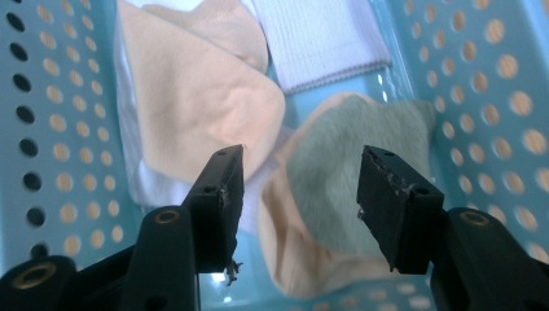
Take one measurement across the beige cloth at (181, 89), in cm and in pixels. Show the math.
Actual size ≈ 7.3 cm
Edges: (136, 97), (264, 75)
Apparent size = √((264 − 136)² + (97 − 75)²) = 130 px
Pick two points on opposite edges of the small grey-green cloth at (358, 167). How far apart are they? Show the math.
Actual size ≈ 7.7 cm
Edges: (350, 251), (365, 102)
Apparent size = √((365 − 350)² + (251 − 102)²) = 150 px
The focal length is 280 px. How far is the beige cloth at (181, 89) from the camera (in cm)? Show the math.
Depth = focal length × actual size ÷ apparent size = 280 × 7.3 ÷ 130 = 15.7 cm
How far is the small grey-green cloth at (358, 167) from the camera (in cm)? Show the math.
Depth = focal length × actual size ÷ apparent size = 280 × 7.7 ÷ 150 = 14.4 cm
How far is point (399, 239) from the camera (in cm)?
7.4
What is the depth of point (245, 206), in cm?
16.8
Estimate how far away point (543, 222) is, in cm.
10.8
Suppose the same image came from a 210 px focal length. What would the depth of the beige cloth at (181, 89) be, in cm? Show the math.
Depth = focal length × actual size ÷ apparent size = 210 × 7.3 ÷ 130 = 11.8 cm
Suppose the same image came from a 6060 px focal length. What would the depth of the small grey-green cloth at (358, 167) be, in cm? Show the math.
Depth = focal length × actual size ÷ apparent size = 6060 × 7.7 ÷ 150 = 311.1 cm
